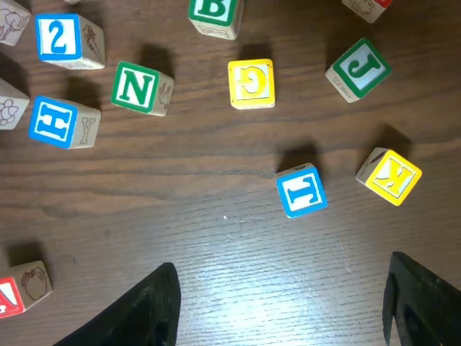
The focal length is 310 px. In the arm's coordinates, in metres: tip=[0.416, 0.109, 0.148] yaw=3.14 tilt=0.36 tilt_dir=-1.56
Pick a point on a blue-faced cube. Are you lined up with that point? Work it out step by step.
Blue-faced cube: pixel (299, 181)
Spot straight below the gripper: (277, 202)
Gap right in the image: about 0.015 m
Gap up in the image: about 0.020 m
Image right, in the arm's axes = (cos(yaw), sin(yaw)) = (cos(3.14), sin(3.14)) = (-1.000, 0.002)
Image up, in the arm's axes = (-sin(yaw), cos(yaw)) = (-0.002, -1.000)
Move = gap right * image right + gap up * image up = 0.015 * (-1.000, 0.002) + 0.020 * (-0.002, -1.000) = (-0.015, -0.020) m
Goal = tip + move = (0.416, 0.109) + (-0.015, -0.020) = (0.401, 0.089) m
Distance to move = sqrt((-0.015)^2 + (-0.020)^2) = 0.025 m
Lined up (within 0.02 m)? 0.025 >= 0.02, so no
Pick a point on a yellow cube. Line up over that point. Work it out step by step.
Yellow cube: pixel (252, 72)
Spot straight below the gripper: (277, 202)
Gap right in the image: about -0.017 m
Gap up in the image: about 0.093 m
Image right, in the arm's axes = (cos(yaw), sin(yaw)) = (cos(3.14), sin(3.14)) = (-1.000, 0.002)
Image up, in the arm's axes = (-sin(yaw), cos(yaw)) = (-0.002, -1.000)
Move = gap right * image right + gap up * image up = -0.017 * (-1.000, 0.002) + 0.093 * (-0.002, -1.000) = (0.017, -0.093) m
Goal = tip + move = (0.416, 0.109) + (0.017, -0.093) = (0.433, 0.016) m
Distance to move = sqrt(0.017^2 + (-0.093)^2) = 0.095 m
Lined up already (within 0.02 m)? 0.095 >= 0.02, so no
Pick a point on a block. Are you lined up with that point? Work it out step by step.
Block: pixel (360, 68)
Spot straight below the gripper: (277, 202)
Gap right in the image: about 0.055 m
Gap up in the image: about 0.096 m
Image right, in the arm's axes = (cos(yaw), sin(yaw)) = (cos(3.14), sin(3.14)) = (-1.000, 0.002)
Image up, in the arm's axes = (-sin(yaw), cos(yaw)) = (-0.002, -1.000)
Move = gap right * image right + gap up * image up = 0.055 * (-1.000, 0.002) + 0.096 * (-0.002, -1.000) = (-0.055, -0.096) m
Goal = tip + move = (0.416, 0.109) + (-0.055, -0.096) = (0.361, 0.013) m
Distance to move = sqrt((-0.055)^2 + (-0.096)^2) = 0.111 m
Lined up (within 0.02 m)? 0.111 >= 0.02, so no
